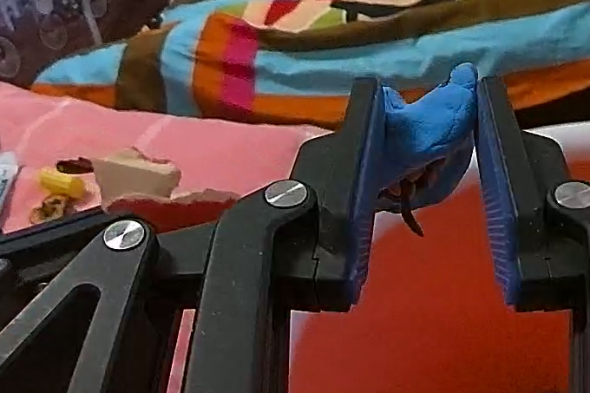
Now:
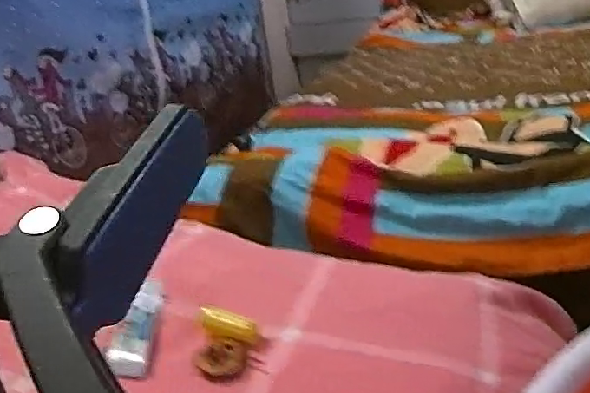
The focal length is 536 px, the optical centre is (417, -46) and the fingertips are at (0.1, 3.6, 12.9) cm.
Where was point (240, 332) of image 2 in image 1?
[67, 188]
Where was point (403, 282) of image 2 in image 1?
[228, 133]
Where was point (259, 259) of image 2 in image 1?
[108, 122]
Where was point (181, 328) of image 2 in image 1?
[29, 191]
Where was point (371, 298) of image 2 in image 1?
[194, 150]
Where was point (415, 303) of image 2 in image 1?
[236, 153]
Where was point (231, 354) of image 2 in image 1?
[58, 208]
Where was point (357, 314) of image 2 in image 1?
[174, 164]
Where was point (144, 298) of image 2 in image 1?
[2, 167]
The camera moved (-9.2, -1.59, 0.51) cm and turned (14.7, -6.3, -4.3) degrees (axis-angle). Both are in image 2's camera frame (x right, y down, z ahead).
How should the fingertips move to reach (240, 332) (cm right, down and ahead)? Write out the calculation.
Match in image 1: (67, 188)
Lens distortion: too large to triangulate
Estimated depth ≈ 20.2 cm
Right of the camera ≈ -8.6 cm
Down from the camera ≈ 18.4 cm
Offset = (right, down, depth) - fingertips = (-8.6, 18.4, 20.2) - (0.1, 3.6, 12.9) = (-8.7, 14.8, 7.3) cm
Is that point where the fingertips would close? no
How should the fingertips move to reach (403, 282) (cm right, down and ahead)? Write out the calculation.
Match in image 1: (228, 133)
Lens distortion: too large to triangulate
Estimated depth ≈ 28.5 cm
Right of the camera ≈ -0.9 cm
Down from the camera ≈ 20.2 cm
Offset = (right, down, depth) - fingertips = (-0.9, 20.2, 28.5) - (0.1, 3.6, 12.9) = (-1.0, 16.6, 15.6) cm
Is that point where the fingertips would close? no
